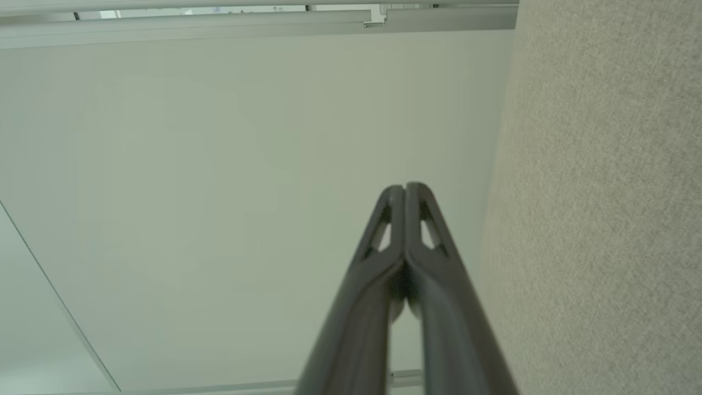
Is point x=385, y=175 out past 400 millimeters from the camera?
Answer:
yes
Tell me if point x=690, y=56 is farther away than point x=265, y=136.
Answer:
no
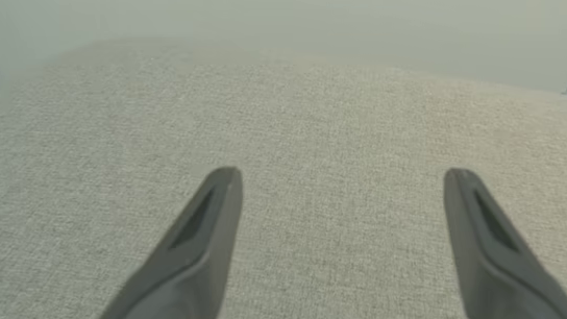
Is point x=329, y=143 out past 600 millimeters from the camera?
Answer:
no
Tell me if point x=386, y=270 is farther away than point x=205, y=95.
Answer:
no
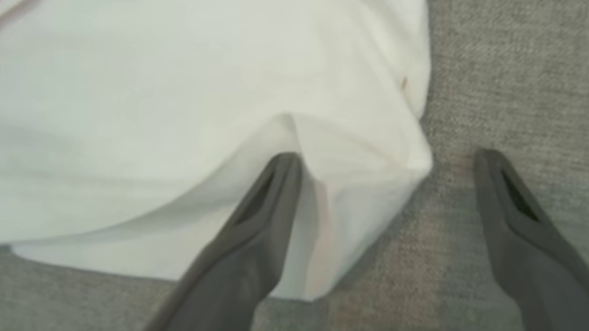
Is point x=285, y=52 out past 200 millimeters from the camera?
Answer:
no
